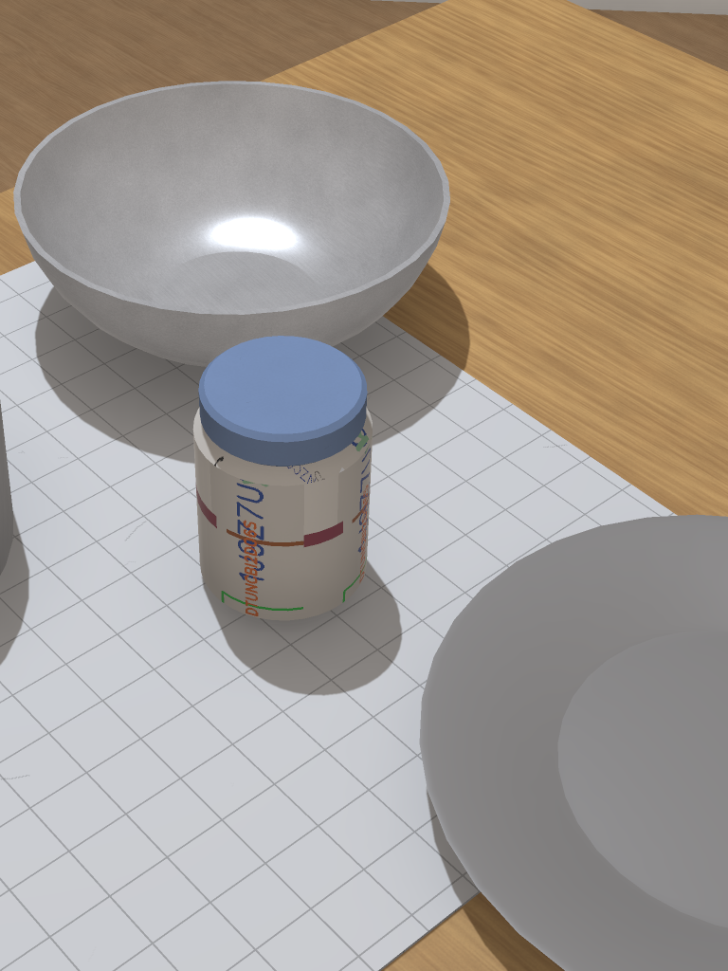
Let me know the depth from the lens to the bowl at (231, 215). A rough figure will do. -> About 82 centimeters from the camera.
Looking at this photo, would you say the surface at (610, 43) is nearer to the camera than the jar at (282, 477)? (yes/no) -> no
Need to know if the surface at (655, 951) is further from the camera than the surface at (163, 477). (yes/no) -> no
